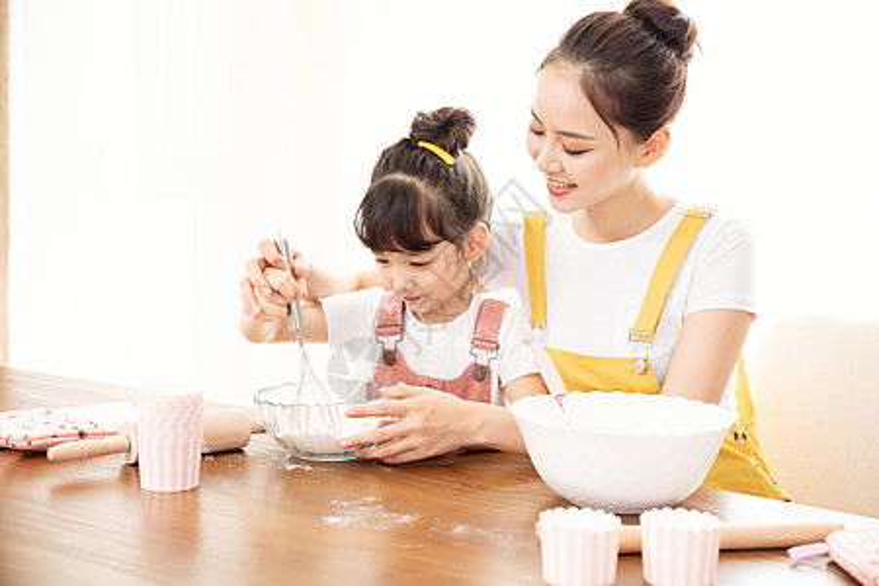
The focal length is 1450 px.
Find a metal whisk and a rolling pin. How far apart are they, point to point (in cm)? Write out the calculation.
Metal whisk: at (305, 372), depth ≈ 216.9 cm
Rolling pin: at (747, 534), depth ≈ 163.2 cm
Difference in the image plane ≈ 56.8 cm
Depth difference = 216.9 - 163.2 = 53.7 cm
Straight-line distance = √(difference in the image plane² + depth difference²) = √(56.8² + 53.7²) = 78.2 cm
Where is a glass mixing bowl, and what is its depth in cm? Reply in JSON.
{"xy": [315, 417], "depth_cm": 199.1}
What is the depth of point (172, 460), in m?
1.81
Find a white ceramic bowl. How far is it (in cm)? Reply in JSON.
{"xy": [622, 446], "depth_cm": 168.8}
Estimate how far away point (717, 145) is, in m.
3.13
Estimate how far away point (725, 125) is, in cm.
312.0
